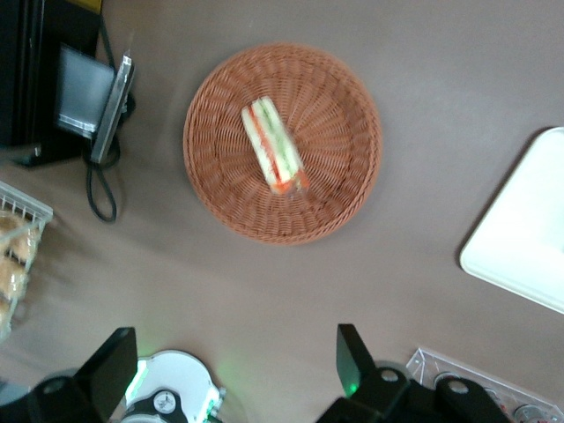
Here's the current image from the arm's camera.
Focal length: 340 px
If a gripper can open just wide enough to grasp the sandwich, can it open wide enough to grasp the basket at (221, 181)? -> No.
Suppose a life-size photo of the sandwich is scaled to the real-world size of the basket at (221, 181). Does it get reduced? -> No.
